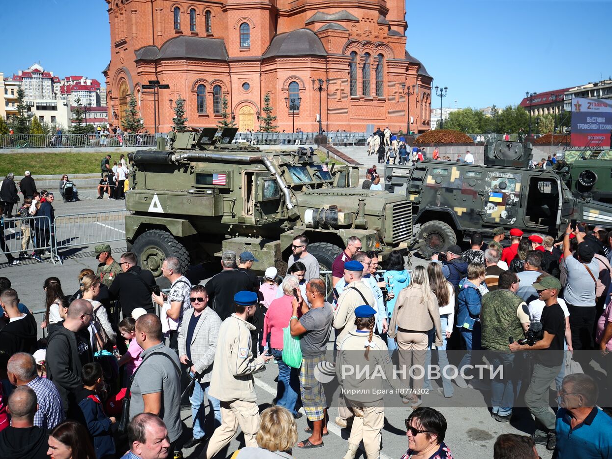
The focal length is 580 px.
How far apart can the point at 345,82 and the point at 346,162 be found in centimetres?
1625

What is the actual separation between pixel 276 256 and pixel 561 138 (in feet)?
137

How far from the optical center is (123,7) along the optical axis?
175ft

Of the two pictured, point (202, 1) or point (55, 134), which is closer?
point (55, 134)

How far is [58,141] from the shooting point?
36024 mm

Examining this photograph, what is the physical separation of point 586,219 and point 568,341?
9.30 meters

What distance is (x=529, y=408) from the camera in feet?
20.4

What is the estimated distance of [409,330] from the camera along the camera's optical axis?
6.67m

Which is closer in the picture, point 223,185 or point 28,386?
point 28,386

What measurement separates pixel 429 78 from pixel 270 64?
1956cm

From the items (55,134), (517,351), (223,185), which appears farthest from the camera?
(55,134)

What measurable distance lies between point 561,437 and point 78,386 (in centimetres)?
398

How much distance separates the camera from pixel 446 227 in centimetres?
1487

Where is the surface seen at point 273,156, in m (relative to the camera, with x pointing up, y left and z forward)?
(1.52, 0.68, 12.11)

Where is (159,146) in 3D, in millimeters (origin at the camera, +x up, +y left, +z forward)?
(1817, 3230, 12843)

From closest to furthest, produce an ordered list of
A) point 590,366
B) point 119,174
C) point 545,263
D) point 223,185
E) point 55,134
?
point 590,366 < point 545,263 < point 223,185 < point 119,174 < point 55,134

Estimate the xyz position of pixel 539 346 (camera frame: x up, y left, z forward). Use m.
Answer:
(-1.23, -2.46, 6.16)

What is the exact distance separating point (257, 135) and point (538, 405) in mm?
42529

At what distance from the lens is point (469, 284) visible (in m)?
7.36

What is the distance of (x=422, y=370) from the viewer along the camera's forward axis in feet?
22.6

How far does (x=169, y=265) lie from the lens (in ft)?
23.2

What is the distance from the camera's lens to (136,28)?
2046 inches
